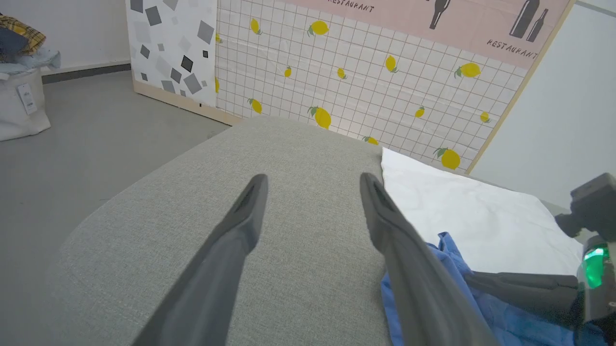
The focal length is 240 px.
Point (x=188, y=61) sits 1171 mm from the camera.
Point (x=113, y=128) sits 1088 mm from the camera.
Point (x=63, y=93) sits 1257 mm from the camera.
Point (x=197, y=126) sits 1229 mm from the camera.
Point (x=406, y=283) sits 63 mm from the camera.
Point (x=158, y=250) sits 251 mm from the camera.
